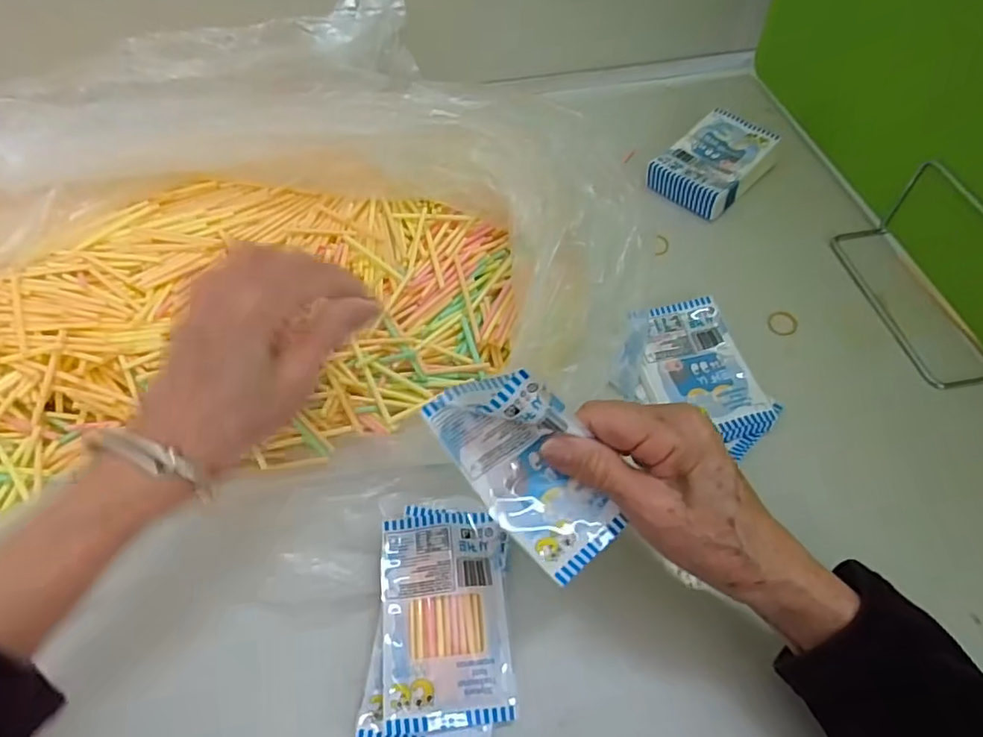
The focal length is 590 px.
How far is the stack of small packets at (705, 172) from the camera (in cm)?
51.5
